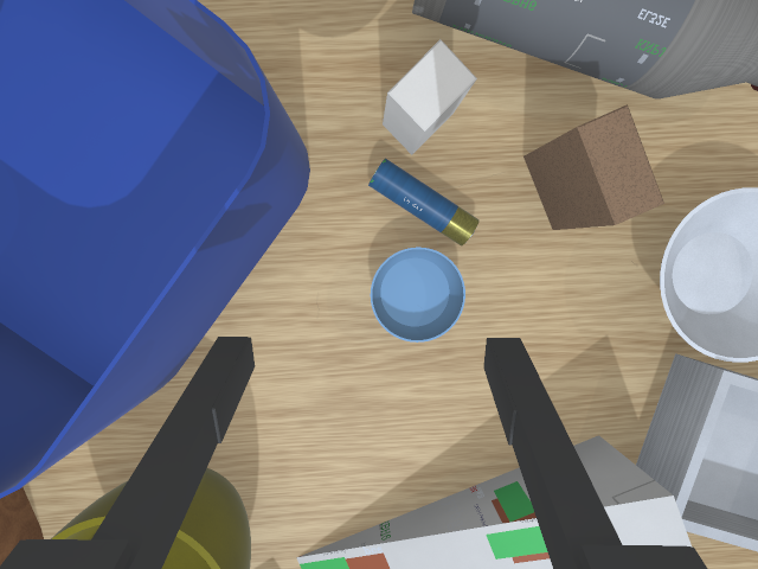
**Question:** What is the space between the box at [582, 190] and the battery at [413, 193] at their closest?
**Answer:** 41 mm

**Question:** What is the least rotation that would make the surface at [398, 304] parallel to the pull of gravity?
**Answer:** 90°

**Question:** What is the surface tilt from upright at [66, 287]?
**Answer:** 90°

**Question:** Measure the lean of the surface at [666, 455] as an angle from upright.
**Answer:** 0°

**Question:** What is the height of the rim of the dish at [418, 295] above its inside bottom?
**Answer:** 16 mm

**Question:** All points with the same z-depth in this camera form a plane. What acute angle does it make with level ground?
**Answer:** 5°

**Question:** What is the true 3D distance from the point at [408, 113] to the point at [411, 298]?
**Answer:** 108 mm

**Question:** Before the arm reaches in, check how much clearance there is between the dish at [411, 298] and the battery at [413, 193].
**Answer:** 12 mm

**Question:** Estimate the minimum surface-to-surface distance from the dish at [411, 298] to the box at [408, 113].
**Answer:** 54 mm

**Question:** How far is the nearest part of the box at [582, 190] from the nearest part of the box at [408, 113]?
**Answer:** 49 mm

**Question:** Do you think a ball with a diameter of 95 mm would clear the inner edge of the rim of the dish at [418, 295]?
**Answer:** No

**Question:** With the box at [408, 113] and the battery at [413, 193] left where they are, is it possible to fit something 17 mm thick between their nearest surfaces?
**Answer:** No

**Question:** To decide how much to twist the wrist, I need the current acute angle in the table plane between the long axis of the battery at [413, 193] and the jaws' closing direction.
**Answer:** 33°

